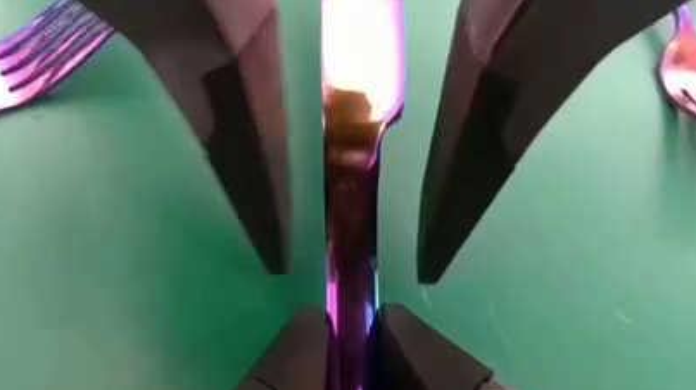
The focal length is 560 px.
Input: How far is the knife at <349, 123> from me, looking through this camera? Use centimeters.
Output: 11.9 centimeters
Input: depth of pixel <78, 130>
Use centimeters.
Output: 14.1 centimeters
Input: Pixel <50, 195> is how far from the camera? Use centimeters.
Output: 12.9 centimeters
